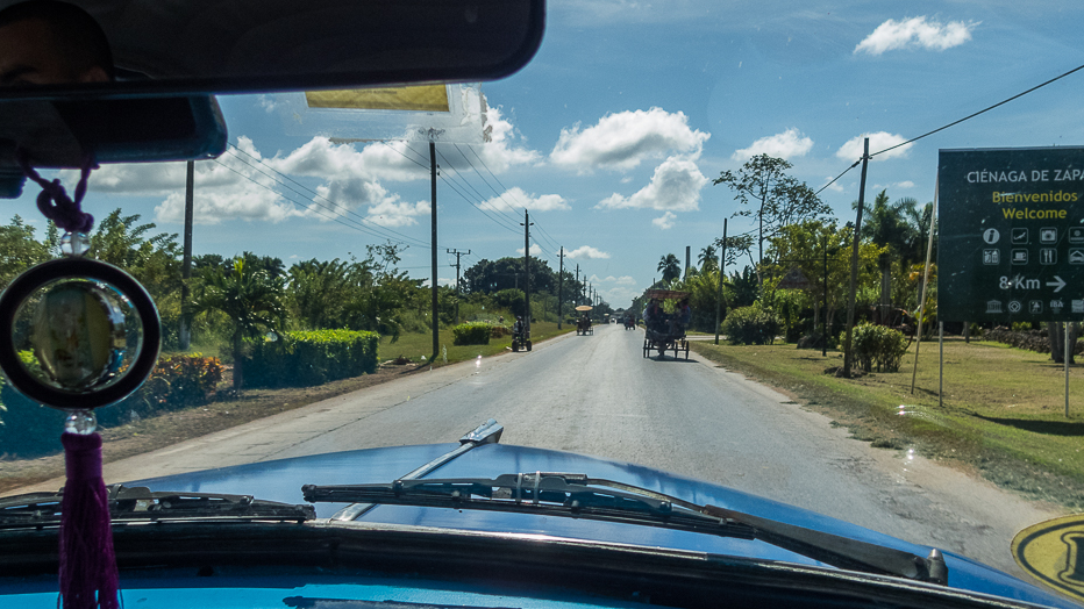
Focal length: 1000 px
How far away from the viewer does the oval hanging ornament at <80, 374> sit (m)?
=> Around 0.372 m.
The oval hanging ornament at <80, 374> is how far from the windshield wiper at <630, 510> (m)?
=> Straight line: 0.390 m.
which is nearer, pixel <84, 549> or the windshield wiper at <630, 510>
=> The nearer one is pixel <84, 549>.
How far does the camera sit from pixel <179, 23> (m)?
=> It's roughly 0.478 m from the lens.
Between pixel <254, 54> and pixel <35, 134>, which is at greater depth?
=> It's pixel <254, 54>.
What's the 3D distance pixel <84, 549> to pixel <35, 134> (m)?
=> The distance is about 0.176 m.
